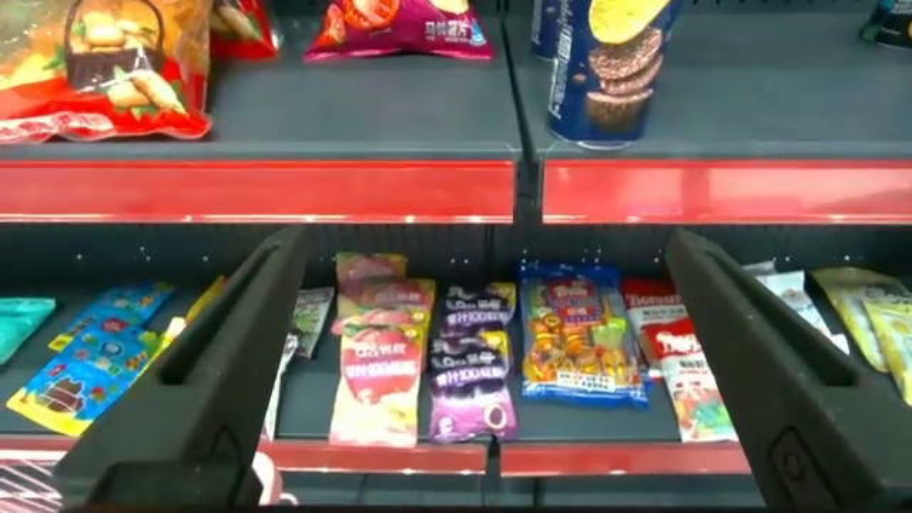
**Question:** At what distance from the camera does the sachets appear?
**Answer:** 64.1 cm

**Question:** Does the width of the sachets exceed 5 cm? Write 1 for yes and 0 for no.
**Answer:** 1

